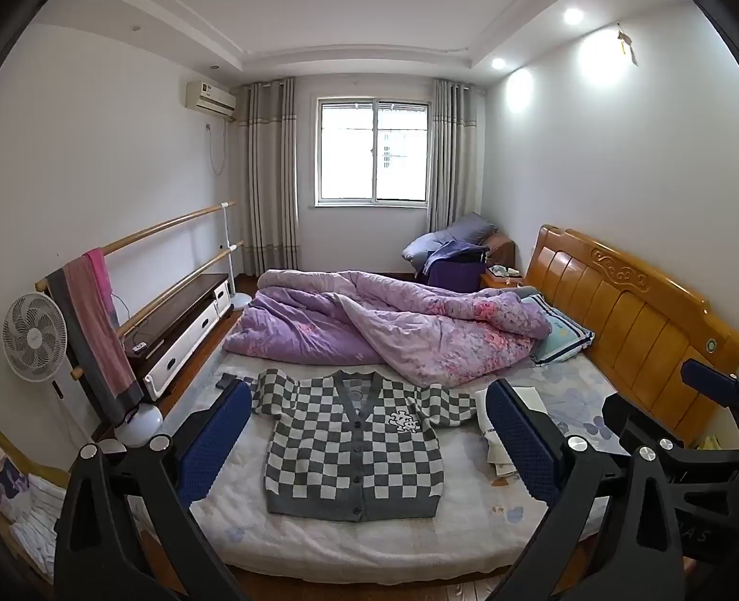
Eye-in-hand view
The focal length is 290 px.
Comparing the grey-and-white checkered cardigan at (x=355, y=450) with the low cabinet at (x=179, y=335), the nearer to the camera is the grey-and-white checkered cardigan.
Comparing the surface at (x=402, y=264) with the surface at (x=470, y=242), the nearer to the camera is the surface at (x=470, y=242).
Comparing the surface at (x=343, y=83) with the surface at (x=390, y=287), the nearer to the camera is the surface at (x=390, y=287).
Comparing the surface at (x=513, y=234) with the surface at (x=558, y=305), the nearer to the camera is the surface at (x=558, y=305).
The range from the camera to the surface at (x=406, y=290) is 1.7m.
